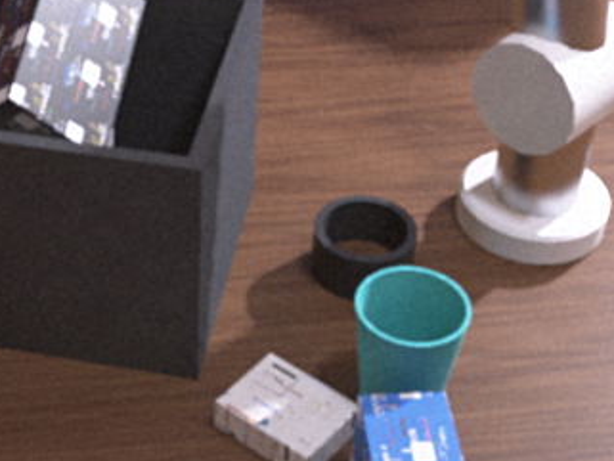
Q: What's the depth of the spot at (23, 341) in this frame?
A: 113 centimetres.
Q: How far back from the lens is the spot at (268, 67)?
A: 150 centimetres.
Q: Estimate the distance from the camera to the spot at (129, 289).
A: 108 centimetres.
Q: What margin of depth does the spot at (347, 314) have over the spot at (358, 444)?
A: 17 centimetres.
Q: Depth reading at the spot at (588, 73)?
A: 116 centimetres.
Q: what is distance of the spot at (134, 90) to the camera
A: 126 centimetres.
